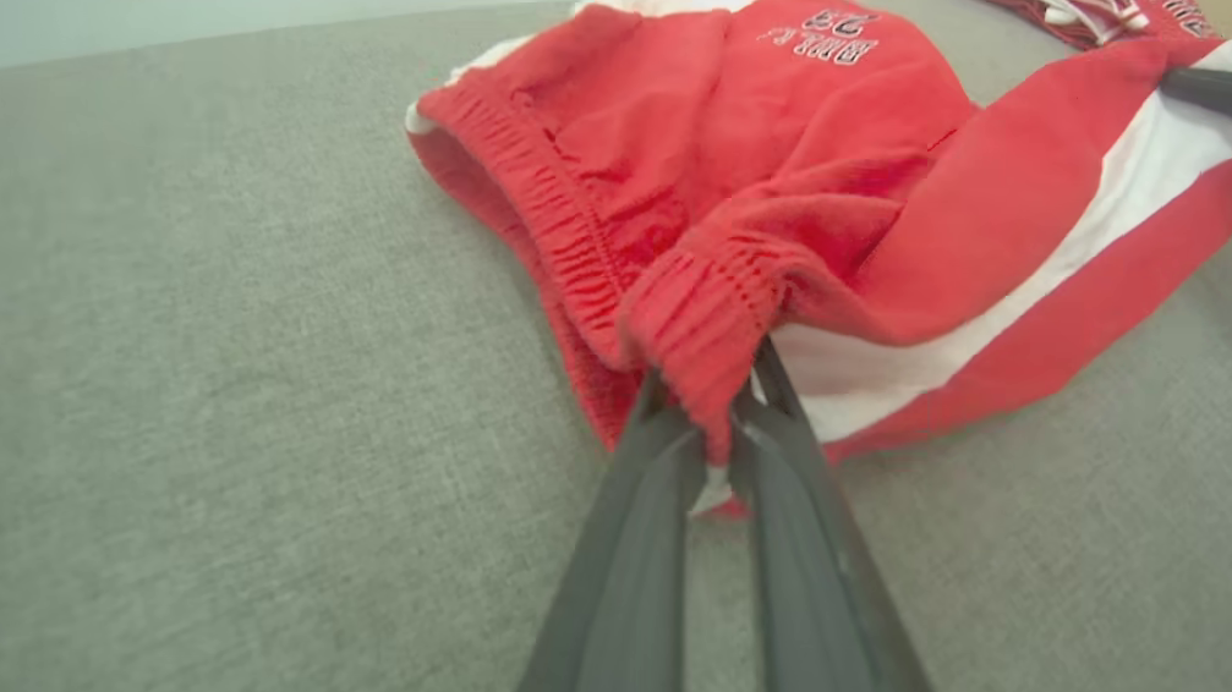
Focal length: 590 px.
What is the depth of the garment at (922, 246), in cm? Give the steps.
Physical size ≈ 25.8 cm
Opposite edges: (442, 185), (1181, 280)
Size in the image = √((1181 − 442)² + (280 − 185)²) = 745 px
Distance = focal length × physical size / size in the image = 590 × 25.8 / 745 = 20.4 cm
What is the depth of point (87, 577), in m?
0.114
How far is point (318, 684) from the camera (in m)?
0.111
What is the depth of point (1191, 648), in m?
0.150
